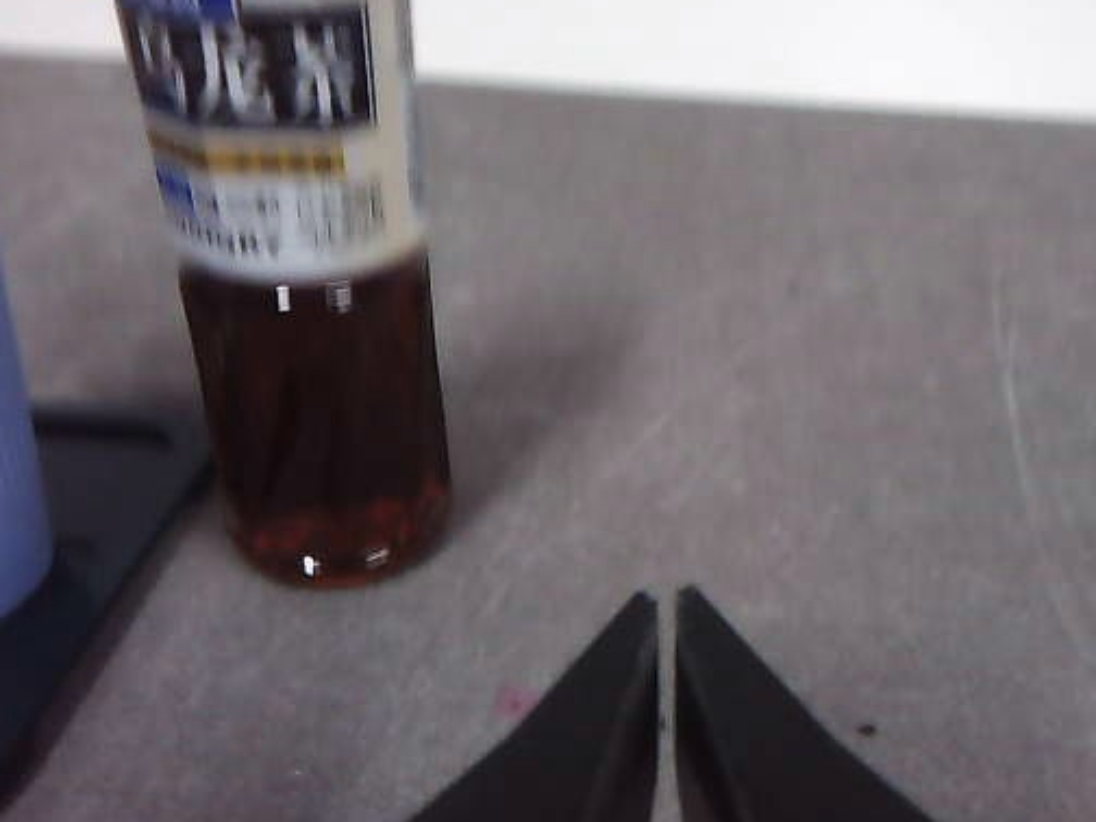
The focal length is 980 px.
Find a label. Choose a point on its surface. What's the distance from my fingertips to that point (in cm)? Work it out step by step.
Where the fingertips would meet: at (668, 623), depth ≈ 12.3 cm
Label: at (268, 48), depth ≈ 19.6 cm
Ahead = object depth - fingertip depth = 19.6 - 12.3 = 7.3 cm
Right of the fingertips ≈ -7.9 cm
Down from the fingertips ≈ -9.7 cm
Distance = √(ahead² + right² + down²) = √(7.3² + (-7.9)² + (-9.7)²) = 14.5 cm
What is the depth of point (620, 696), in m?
0.09
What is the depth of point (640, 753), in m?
0.10
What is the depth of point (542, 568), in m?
0.29
